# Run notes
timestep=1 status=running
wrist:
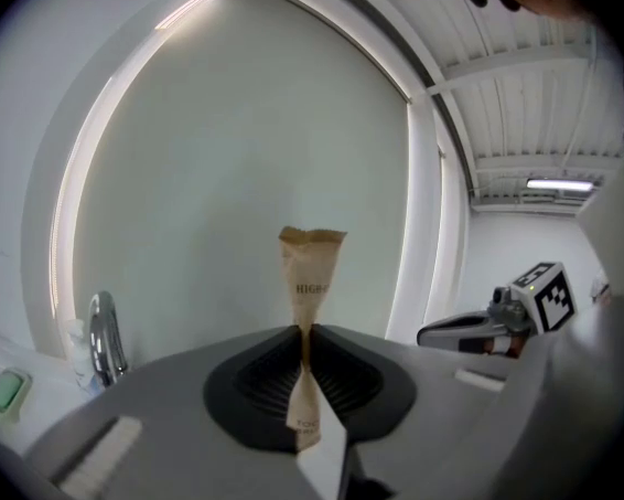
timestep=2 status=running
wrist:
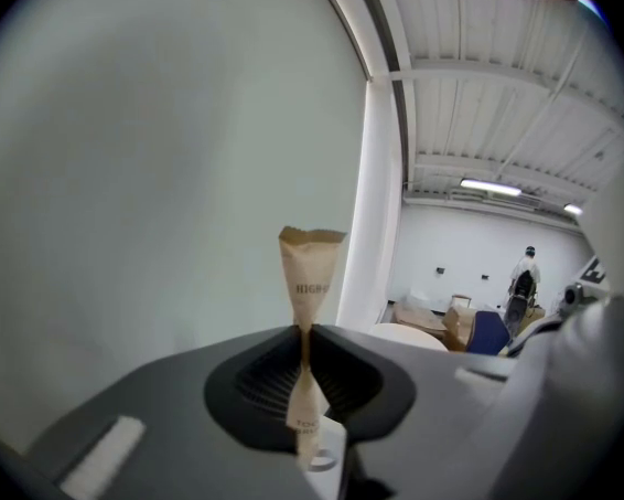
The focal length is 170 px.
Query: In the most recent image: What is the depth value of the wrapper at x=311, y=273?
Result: I'd say 9.9 cm.
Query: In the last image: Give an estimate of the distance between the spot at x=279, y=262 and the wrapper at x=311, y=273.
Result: 31.2 cm
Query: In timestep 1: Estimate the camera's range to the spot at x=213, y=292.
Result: Its depth is about 38.6 cm.
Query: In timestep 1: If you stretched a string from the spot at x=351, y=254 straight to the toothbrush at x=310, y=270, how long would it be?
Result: Close to 64.5 cm.
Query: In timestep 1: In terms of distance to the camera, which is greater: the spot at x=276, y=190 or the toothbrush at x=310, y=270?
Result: The spot at x=276, y=190, it's more distant.
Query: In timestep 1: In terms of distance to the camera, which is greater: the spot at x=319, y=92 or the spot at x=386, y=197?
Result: The spot at x=386, y=197 is the farther one.
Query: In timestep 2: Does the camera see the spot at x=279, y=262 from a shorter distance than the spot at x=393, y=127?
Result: Yes.
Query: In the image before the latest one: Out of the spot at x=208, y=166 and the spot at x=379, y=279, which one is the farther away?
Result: I'd go with the spot at x=379, y=279.
